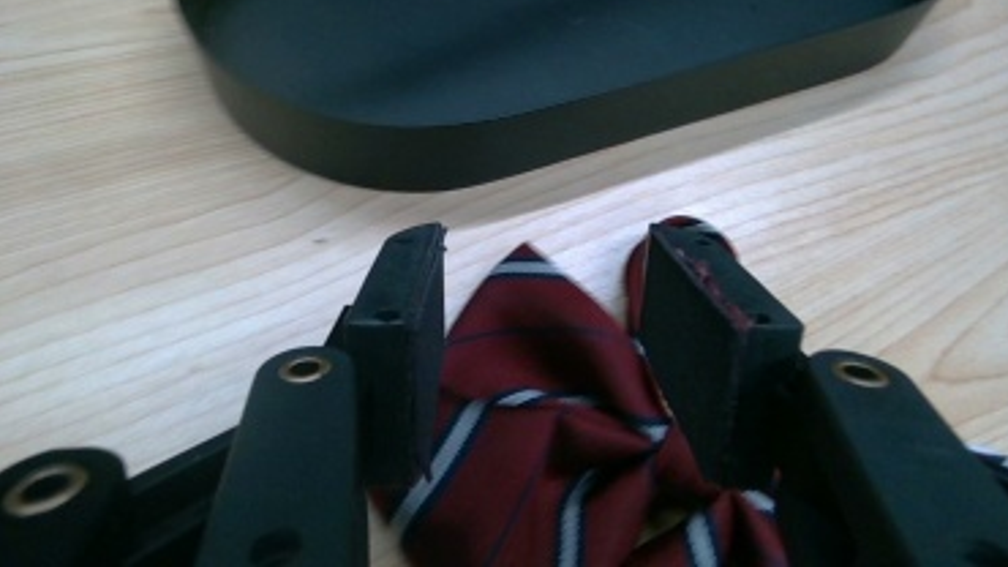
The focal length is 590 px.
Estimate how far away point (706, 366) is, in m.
0.08
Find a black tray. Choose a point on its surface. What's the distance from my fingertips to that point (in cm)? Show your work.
Where the fingertips would meet: pixel (538, 279), depth ≈ 11.4 cm
Black tray: pixel (450, 47), depth ≈ 21.4 cm
Forward = object depth - fingertip depth = 21.4 - 11.4 = 10.0 cm
Right of the fingertips ≈ -2.3 cm
Down from the fingertips ≈ -7.7 cm
Straight-line distance = √(forward² + right² + down²) = √(10.0² + (-2.3)² + (-7.7)²) = 12.8 cm
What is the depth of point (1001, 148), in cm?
20.6
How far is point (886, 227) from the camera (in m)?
0.19
